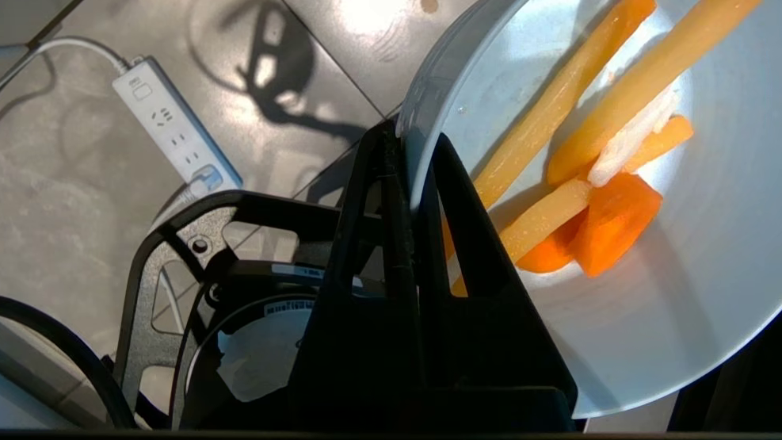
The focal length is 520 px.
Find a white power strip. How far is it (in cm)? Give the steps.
Pixel: (146, 89)
Edges: (157, 145), (196, 117)
Apparent size = √((196 - 157)² + (145 - 117)²) = 48 px
Actual size ≈ 6.1 cm
Depth = focal length × actual size / apparent size = 520 × 6.1 / 48 = 66.1 cm
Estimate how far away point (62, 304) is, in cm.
74.8
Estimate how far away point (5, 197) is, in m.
0.689
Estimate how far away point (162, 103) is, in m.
0.655
